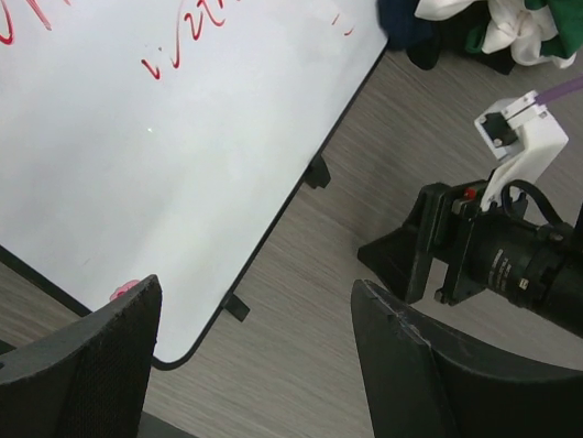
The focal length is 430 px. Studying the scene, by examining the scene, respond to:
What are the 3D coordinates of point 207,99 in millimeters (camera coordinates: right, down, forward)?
(-53, -74, 270)

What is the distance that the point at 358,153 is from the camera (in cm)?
44.3

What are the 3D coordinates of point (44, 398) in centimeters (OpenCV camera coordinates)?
(-4.0, 2.9, 6.6)

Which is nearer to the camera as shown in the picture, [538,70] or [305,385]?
[305,385]

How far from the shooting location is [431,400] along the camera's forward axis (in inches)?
3.22

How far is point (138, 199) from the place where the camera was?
0.239 meters

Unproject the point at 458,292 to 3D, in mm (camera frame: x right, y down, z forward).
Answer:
(126, 56, 331)

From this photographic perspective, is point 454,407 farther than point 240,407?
No

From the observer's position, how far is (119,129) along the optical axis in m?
0.220

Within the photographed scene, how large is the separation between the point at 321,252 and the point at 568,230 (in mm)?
194

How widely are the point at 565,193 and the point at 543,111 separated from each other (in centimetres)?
32.6

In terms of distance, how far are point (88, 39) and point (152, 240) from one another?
0.112 m

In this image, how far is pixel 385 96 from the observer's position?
470mm

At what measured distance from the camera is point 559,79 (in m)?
0.596

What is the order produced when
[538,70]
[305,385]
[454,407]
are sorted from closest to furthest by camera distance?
[454,407], [305,385], [538,70]

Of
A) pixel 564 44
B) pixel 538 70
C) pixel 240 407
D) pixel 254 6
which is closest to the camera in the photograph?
pixel 254 6

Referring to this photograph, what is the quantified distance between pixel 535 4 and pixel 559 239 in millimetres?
242

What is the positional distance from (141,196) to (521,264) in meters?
0.249

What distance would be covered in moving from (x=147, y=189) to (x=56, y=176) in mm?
55

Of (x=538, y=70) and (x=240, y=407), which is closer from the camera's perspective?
(x=240, y=407)

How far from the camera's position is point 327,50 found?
37.9 cm

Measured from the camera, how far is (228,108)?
0.287 metres

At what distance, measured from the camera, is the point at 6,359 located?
77 mm
